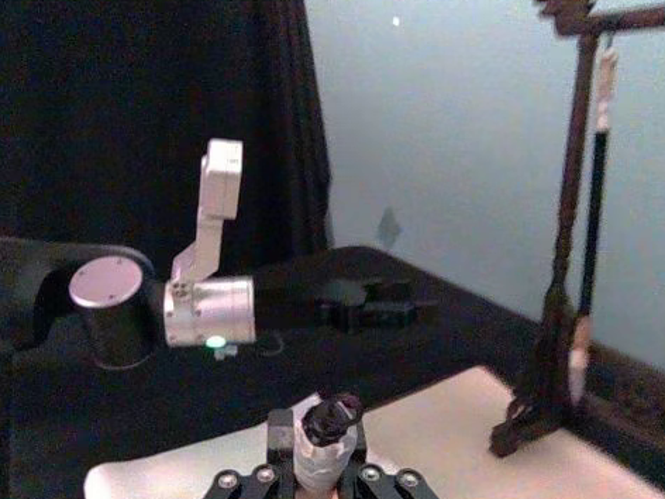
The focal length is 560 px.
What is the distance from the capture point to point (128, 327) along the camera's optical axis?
43.6 cm

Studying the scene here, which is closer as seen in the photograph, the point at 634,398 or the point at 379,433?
the point at 634,398

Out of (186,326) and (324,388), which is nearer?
(186,326)

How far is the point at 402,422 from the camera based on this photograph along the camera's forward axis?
53.1 cm

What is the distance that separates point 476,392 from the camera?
56.9cm

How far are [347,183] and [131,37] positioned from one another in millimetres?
453

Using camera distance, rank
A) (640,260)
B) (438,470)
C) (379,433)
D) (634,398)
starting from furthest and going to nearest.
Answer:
(640,260), (379,433), (438,470), (634,398)

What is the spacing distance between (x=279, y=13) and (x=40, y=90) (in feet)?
1.453

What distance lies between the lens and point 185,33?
0.930 metres

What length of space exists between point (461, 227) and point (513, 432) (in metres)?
0.374

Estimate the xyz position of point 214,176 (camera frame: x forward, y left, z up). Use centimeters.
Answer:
(36.2, 7.8, 4.8)

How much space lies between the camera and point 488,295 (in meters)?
0.784

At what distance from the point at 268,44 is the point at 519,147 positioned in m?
0.551

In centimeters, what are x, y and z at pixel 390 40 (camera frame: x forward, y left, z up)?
(83.9, -8.6, 31.4)

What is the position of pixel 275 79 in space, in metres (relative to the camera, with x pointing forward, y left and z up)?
(1.041, 0.108, 0.320)

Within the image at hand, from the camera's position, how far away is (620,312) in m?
0.608

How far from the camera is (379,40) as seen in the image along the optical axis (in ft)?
2.830

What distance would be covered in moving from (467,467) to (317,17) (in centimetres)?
81.1

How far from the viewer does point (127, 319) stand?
0.432 meters

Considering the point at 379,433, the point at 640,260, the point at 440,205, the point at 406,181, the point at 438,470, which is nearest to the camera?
the point at 438,470

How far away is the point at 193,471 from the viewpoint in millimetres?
470

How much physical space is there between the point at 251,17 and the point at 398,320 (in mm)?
762
